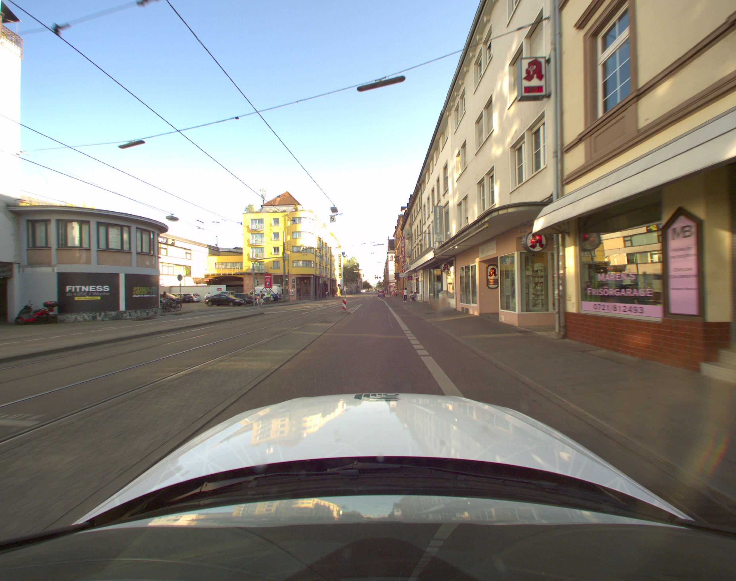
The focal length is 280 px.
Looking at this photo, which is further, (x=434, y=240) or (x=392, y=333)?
(x=434, y=240)

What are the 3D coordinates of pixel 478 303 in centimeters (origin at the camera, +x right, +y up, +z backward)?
(528, -72, -1375)

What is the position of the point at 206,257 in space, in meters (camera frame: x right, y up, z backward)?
(-32.82, 6.04, -54.04)

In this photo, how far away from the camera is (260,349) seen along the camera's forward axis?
7018mm

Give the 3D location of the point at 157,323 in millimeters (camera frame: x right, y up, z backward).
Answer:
(-11801, -1880, -15082)

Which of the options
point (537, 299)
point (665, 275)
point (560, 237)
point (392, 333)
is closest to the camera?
point (665, 275)

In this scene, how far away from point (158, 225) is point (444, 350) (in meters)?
22.0

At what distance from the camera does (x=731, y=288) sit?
14.0ft

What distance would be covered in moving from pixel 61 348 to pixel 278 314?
1226cm

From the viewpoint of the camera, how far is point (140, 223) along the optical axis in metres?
18.4

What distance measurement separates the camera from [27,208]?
15445 mm

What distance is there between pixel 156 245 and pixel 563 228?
24.5 meters

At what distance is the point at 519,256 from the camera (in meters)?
9.96

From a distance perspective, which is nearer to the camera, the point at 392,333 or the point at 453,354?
the point at 453,354

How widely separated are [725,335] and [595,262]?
2.74 m

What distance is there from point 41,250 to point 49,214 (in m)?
2.18

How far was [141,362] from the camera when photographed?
21.4ft

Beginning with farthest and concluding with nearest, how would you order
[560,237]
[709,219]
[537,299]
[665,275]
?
1. [537,299]
2. [560,237]
3. [665,275]
4. [709,219]

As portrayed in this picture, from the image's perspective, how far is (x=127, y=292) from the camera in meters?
17.6

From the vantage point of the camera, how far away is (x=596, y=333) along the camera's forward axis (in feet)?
20.7

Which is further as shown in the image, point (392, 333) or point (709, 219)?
point (392, 333)

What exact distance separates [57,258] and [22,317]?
3.54 meters

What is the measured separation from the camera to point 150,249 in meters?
19.5
